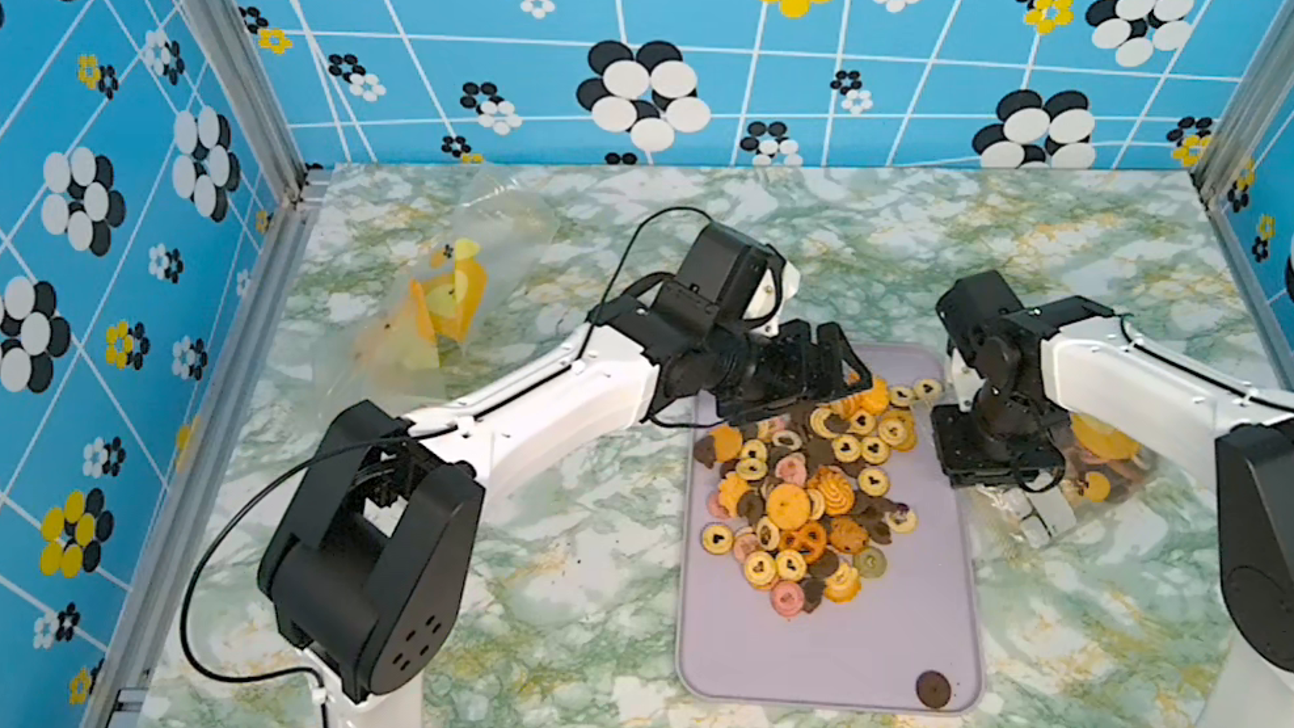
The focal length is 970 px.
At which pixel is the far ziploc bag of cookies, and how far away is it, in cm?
(472, 289), 102.6 cm
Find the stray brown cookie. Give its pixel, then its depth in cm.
(934, 689), 83.2 cm
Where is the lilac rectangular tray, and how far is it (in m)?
(740, 649), 0.854 m
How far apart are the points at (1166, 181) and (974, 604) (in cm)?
64.8
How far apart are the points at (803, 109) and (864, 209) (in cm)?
14.6
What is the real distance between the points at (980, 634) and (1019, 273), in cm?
43.6
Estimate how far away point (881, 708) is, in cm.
82.6
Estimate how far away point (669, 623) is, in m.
0.87
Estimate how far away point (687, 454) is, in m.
0.97
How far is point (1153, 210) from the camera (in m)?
1.20
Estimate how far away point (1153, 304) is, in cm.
110.3
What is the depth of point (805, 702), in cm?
82.8
